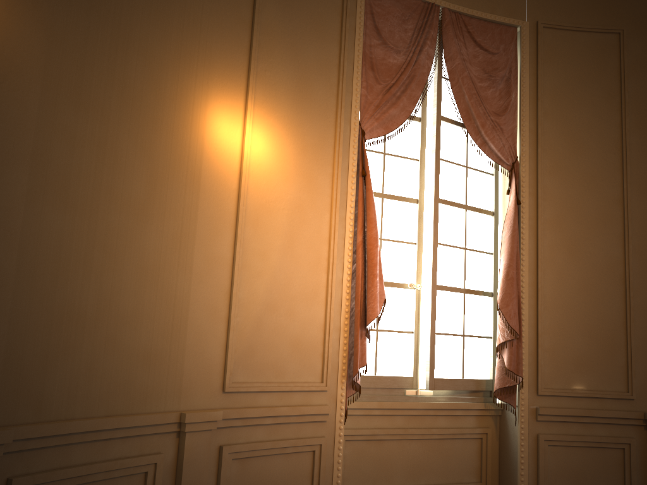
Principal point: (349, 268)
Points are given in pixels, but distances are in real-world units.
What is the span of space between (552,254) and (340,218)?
1644 millimetres

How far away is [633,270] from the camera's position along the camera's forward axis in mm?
4069

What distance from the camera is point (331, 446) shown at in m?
3.29

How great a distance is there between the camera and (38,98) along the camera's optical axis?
2104 millimetres

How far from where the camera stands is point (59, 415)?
216 cm

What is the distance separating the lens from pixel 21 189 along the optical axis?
2.04m

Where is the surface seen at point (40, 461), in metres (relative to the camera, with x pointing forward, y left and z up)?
(2.09, 1.15, -0.72)

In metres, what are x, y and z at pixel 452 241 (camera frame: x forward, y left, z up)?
(4.03, -0.74, 0.19)

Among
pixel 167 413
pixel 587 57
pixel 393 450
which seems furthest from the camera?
pixel 587 57

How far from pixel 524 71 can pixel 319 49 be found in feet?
5.50

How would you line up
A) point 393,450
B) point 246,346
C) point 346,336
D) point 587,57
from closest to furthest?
point 246,346 → point 346,336 → point 393,450 → point 587,57

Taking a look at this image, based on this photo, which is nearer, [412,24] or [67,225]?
[67,225]

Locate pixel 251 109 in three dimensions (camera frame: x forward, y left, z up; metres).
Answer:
(3.08, 0.54, 0.87)

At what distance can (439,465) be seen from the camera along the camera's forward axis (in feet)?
12.7

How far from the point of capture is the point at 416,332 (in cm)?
390

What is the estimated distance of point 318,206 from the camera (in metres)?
3.39

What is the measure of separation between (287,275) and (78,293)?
1.21m

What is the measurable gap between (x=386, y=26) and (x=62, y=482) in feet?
10.8

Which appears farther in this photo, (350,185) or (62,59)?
(350,185)

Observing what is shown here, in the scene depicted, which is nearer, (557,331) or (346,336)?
(346,336)

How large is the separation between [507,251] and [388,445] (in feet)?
5.12

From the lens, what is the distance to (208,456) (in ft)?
8.87

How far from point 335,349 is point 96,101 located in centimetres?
184
